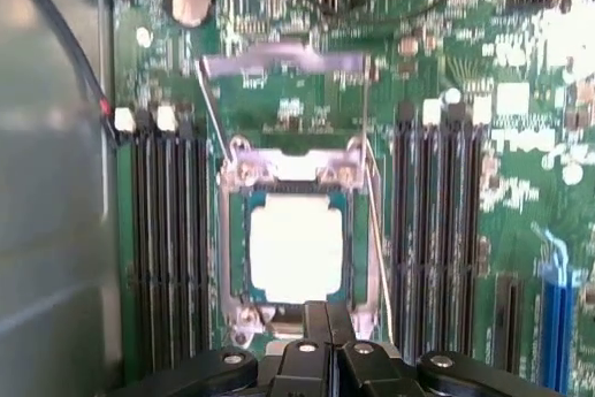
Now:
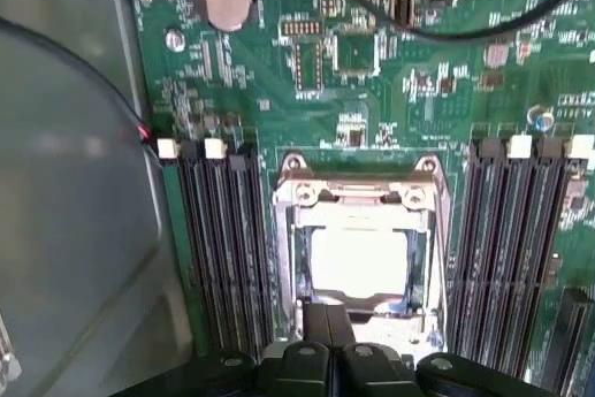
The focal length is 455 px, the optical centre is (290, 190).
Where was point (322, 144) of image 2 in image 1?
[265, 128]
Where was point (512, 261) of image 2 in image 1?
[443, 244]
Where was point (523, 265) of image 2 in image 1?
[453, 249]
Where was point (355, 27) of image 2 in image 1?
[293, 26]
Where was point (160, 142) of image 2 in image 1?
[118, 111]
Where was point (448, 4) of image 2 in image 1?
[367, 9]
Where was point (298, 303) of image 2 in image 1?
[237, 299]
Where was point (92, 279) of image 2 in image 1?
[27, 207]
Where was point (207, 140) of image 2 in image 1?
[161, 109]
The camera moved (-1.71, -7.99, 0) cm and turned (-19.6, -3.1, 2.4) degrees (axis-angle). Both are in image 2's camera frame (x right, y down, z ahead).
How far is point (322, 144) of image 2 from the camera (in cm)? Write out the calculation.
Same point in image 1: (265, 128)
Lens distortion: small
With the camera's turn undone = (265, 128) rotated by (19.6, 3.1, -2.4) degrees = (282, -44)
Disparity in y = -44 - 144 = -188 px
Pixels from centre = -44 - 190 = -234 px
Depth = (focal length * move down - pixels from centre * move ahead) / disparity = (455 * (-7.99) - (-234) * 0) / (-188) = (-3635.45 - 0) / (-188) = -3635.45 / (-188) = 19.3 cm
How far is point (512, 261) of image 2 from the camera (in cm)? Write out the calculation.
Same point in image 1: (443, 244)
Lens distortion: small
With the camera's turn undone = (443, 244) rotated by (19.6, 3.1, -2.4) degrees = (474, 78)
Disparity in y = 78 - 261 = -183 px
Pixels from centre = 78 - 190 = -112 px
Depth = (focal length * move down - pixels from centre * move ahead) / disparity = (455 * (-7.99) - (-112) * 0) / (-183) = (-3635.45 - 0) / (-183) = -3635.45 / (-183) = 19.9 cm
